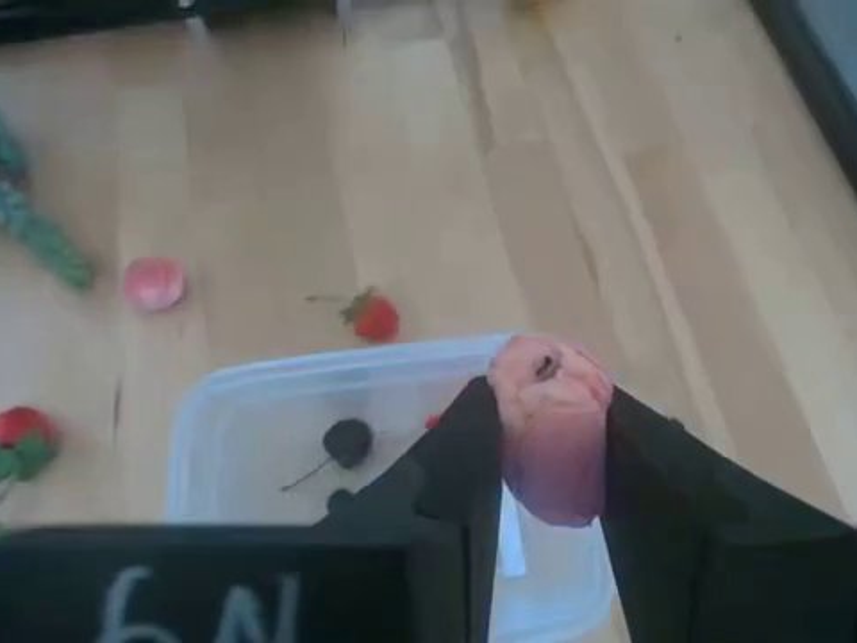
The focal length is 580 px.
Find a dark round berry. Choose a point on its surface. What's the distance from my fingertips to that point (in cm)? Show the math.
Where the fingertips would meet: pixel (553, 420), depth ≈ 10.9 cm
Dark round berry: pixel (347, 440), depth ≈ 31.2 cm
Ahead = object depth − fingertip depth = 31.2 − 10.9 = 20.3 cm
Right of the fingertips ≈ -9.1 cm
Down from the fingertips ≈ 4.5 cm
Total distance = √(ahead² + right² + down²) = √(20.3² + (-9.1)² + 4.5²) = 22.7 cm
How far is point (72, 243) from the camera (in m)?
0.355
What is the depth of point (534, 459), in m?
0.094
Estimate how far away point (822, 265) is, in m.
0.362
